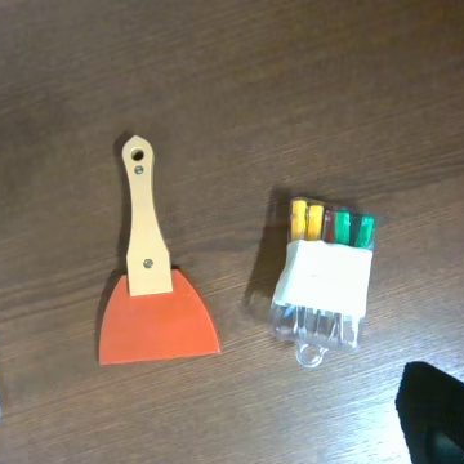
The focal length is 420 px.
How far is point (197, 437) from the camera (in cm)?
33.5
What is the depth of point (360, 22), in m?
0.368
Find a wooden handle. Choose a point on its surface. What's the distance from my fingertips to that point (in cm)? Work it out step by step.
Where the fingertips would meet: at (188, 384), depth ≈ 9.5 cm
Wooden handle: at (148, 258), depth ≈ 33.4 cm
Ahead = object depth - fingertip depth = 33.4 - 9.5 = 23.9 cm
Right of the fingertips ≈ -3.2 cm
Down from the fingertips ≈ -1.3 cm
Total distance = √(ahead² + right² + down²) = √(23.9² + (-3.2)² + (-1.3)²) = 24.1 cm
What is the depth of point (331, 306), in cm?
31.0
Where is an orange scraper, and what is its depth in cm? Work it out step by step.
Pixel: (157, 324)
Edges: (138, 136), (160, 358)
Span in the image = √((160 - 138)² + (358 - 136)²) = 223 px
True span ≈ 18.2 cm
Distance = focal length · true span / span in the image = 420 · 18.2 / 223 = 34.3 cm
